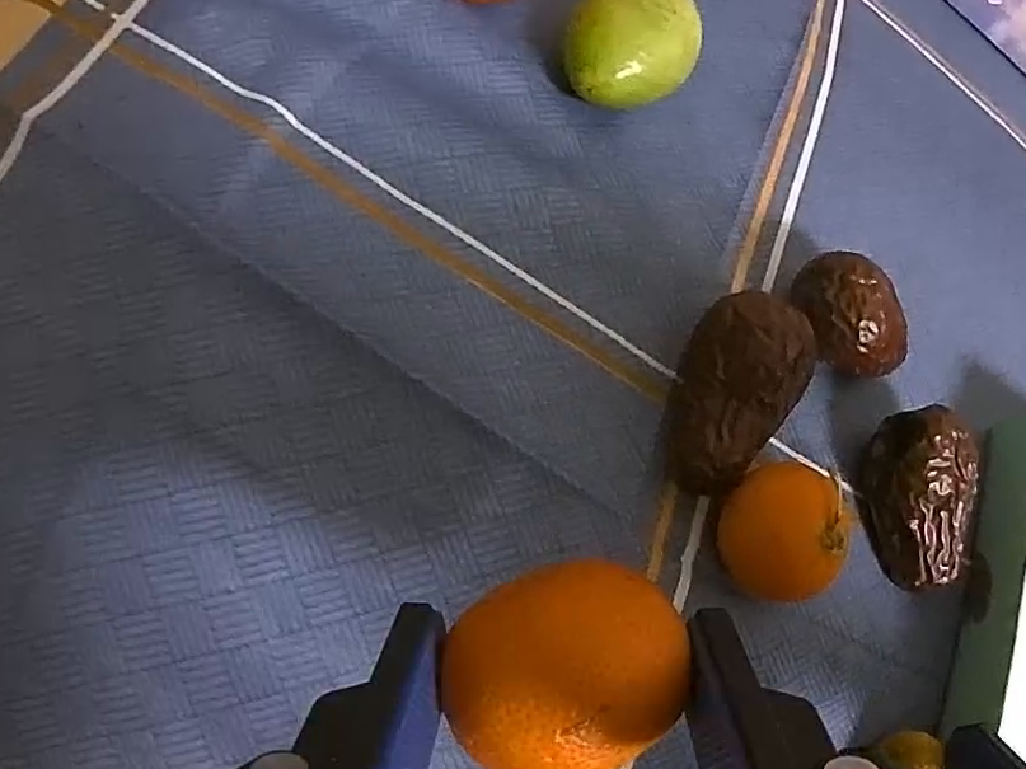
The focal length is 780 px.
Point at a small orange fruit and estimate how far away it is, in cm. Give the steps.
Position in the image: (785, 525)
Endpoints: (772, 600), (795, 461)
Apparent size = sqrt((795 - 772)**2 + (600 - 461)**2) = 141 px
Real size ~ 3.4 cm
Distance = focal length * real size / apparent size = 780 * 3.4 / 141 = 18.8 cm
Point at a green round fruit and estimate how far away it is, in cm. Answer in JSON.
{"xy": [637, 32], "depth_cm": 19.6}
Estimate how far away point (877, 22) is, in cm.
29.1
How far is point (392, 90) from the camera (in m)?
0.192
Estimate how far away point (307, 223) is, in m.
0.175
